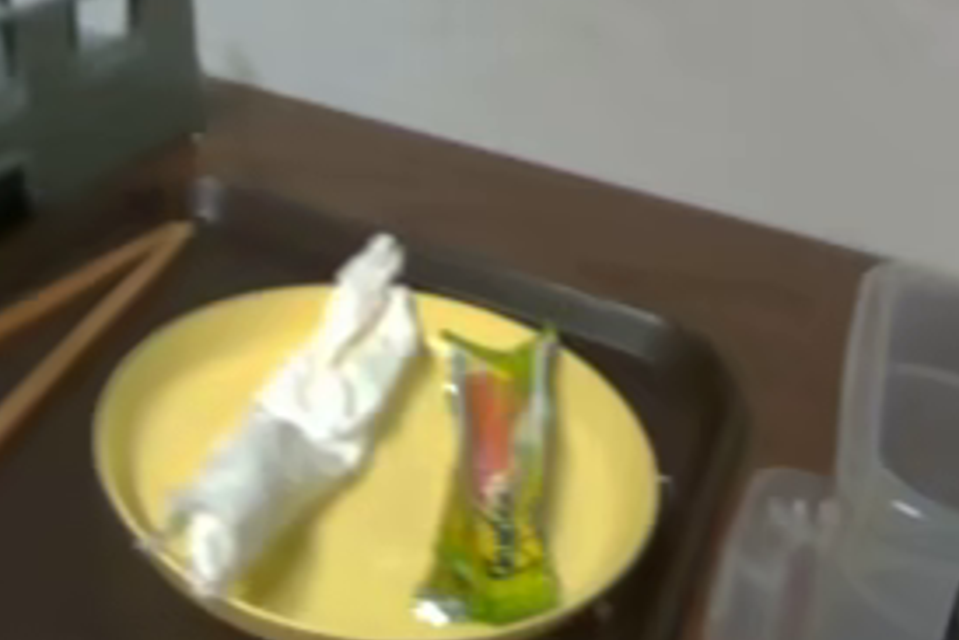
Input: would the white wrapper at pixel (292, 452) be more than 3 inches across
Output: No
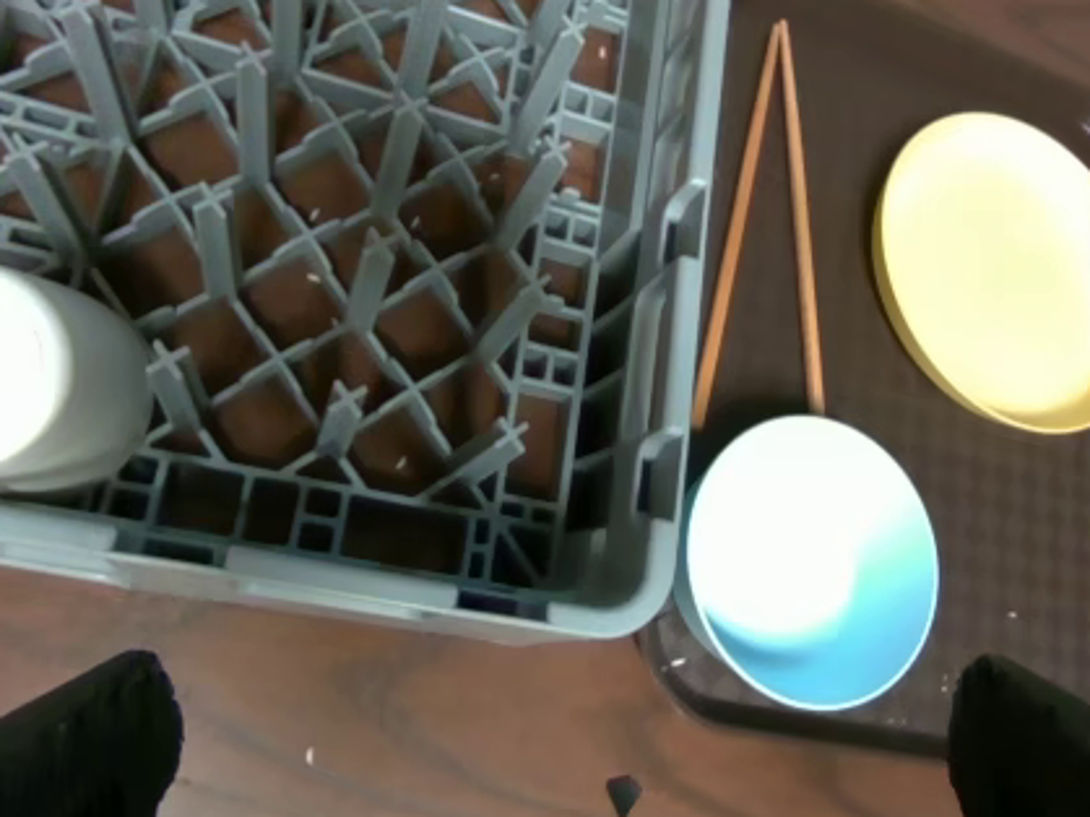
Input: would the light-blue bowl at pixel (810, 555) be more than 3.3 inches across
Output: Yes
